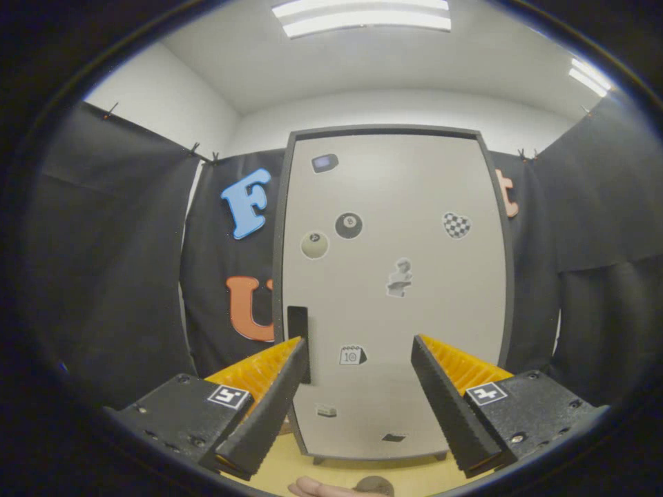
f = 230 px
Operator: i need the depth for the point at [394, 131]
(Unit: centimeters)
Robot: roughly 36 cm
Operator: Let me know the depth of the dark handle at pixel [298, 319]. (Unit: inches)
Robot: roughly 13 in
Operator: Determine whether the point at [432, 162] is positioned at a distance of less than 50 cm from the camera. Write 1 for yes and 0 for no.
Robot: 1
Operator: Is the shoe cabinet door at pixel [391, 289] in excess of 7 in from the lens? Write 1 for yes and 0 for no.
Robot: 1
